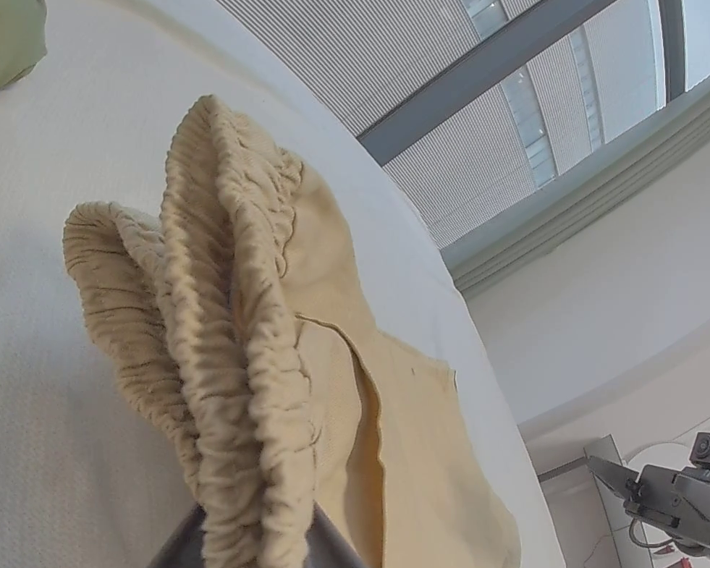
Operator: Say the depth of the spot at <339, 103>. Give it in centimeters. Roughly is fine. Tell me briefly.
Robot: Maybe 135 cm.
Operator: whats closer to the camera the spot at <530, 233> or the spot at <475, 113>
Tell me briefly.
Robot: Pretty sure it's the spot at <475, 113>.
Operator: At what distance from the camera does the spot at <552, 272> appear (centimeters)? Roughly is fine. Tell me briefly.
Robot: It's about 204 cm away.
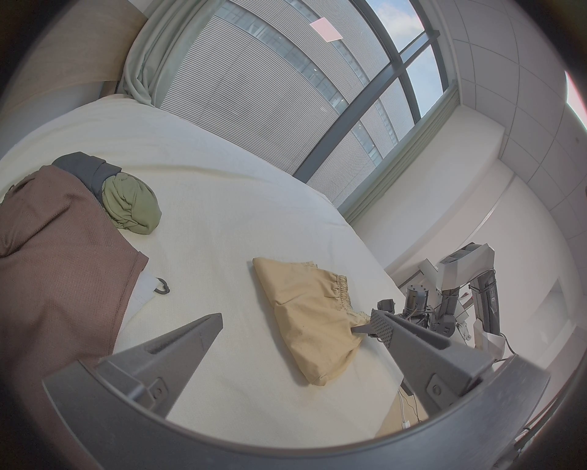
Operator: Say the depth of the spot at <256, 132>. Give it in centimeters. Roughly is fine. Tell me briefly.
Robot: Maybe 109 cm.
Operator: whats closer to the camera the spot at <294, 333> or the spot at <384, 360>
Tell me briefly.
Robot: Pretty sure it's the spot at <294, 333>.
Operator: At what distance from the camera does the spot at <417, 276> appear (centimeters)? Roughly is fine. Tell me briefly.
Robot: It's about 186 cm away.
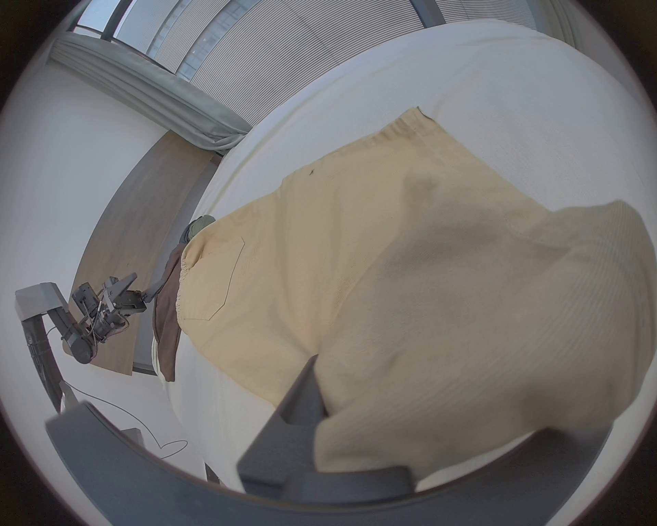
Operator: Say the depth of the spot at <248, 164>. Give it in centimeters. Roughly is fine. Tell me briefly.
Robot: Maybe 48 cm.
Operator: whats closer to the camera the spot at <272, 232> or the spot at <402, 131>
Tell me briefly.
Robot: Pretty sure it's the spot at <402, 131>.
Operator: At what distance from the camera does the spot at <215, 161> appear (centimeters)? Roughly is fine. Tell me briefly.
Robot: It's about 104 cm away.
